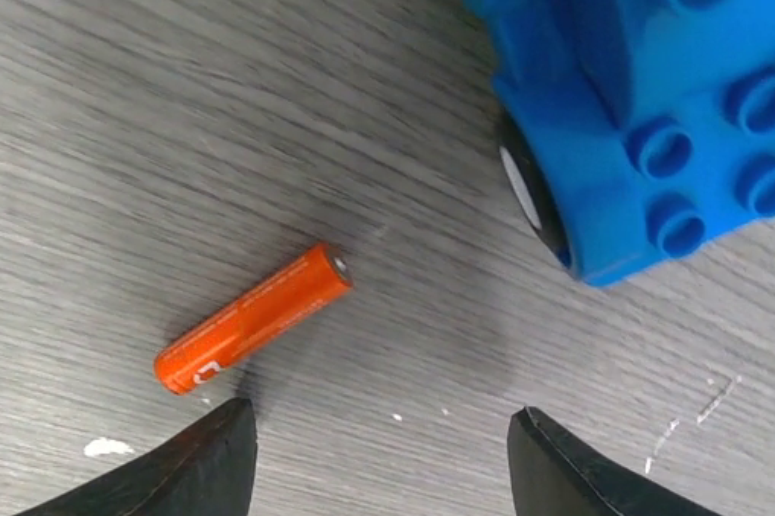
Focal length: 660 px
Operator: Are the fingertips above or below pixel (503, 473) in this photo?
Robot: Above.
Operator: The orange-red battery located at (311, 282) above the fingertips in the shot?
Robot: Yes.
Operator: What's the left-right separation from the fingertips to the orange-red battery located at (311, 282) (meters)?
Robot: Left by 0.013 meters.
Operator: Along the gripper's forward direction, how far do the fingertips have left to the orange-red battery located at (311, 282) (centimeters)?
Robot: 0.6 centimeters.
